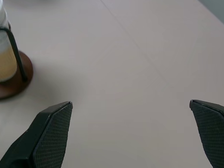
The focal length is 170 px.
the spot at (x=17, y=55) z-depth (cm): 23.4
Distance (the spot at (x=218, y=135), the spot at (x=155, y=52)) (cm): 37.5
closest to lens, the spot at (x=218, y=135) or the spot at (x=155, y=52): spot at (x=218, y=135)
the spot at (x=57, y=141) distance from lens (cm): 7.7
the spot at (x=26, y=77) depth (cm): 28.5
